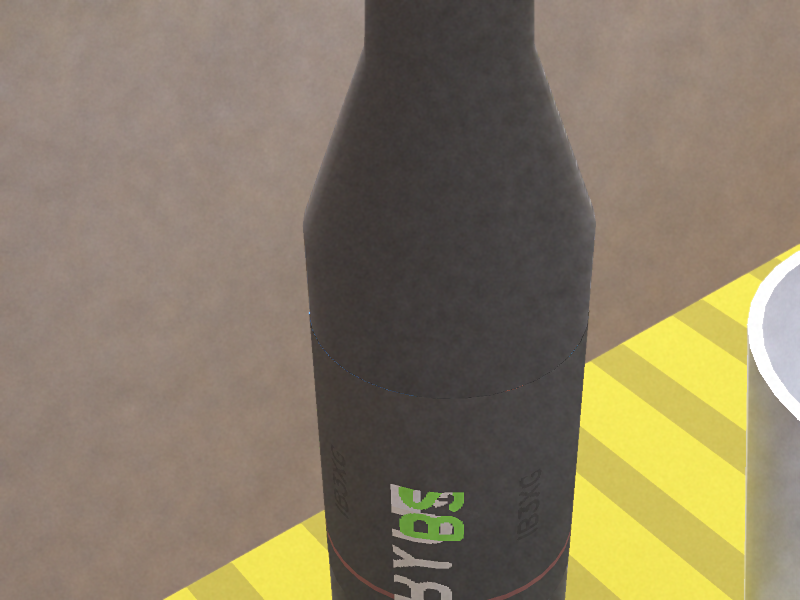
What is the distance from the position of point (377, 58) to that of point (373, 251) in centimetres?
3.6

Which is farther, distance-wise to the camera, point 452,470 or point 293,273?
point 293,273

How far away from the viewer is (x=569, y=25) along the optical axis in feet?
2.499

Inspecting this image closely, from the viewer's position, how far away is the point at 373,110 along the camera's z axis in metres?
0.255

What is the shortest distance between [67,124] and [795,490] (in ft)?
1.299

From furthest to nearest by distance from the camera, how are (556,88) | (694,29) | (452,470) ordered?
(694,29)
(556,88)
(452,470)

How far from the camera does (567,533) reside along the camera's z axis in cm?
32.6

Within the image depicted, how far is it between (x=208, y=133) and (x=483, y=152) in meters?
0.409

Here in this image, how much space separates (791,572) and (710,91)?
61.1cm

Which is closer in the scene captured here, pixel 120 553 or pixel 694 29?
pixel 120 553

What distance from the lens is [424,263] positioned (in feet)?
0.846

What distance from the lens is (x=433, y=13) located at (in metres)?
0.239

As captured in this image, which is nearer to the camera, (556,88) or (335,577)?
(335,577)

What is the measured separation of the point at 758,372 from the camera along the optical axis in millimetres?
289

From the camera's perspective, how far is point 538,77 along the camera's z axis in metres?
0.257

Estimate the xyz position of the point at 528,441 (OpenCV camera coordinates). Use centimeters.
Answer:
(2.7, 2.9, 28.8)

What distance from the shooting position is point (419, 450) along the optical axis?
0.284 m

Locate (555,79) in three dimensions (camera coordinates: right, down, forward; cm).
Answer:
(8.7, -12.4, 77.7)

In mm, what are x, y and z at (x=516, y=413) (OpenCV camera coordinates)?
(24, 23, 281)

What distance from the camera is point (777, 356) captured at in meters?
0.324

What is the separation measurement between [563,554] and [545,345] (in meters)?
0.075

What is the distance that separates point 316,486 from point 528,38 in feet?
1.971

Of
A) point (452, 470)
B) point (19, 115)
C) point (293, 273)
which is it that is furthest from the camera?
point (293, 273)
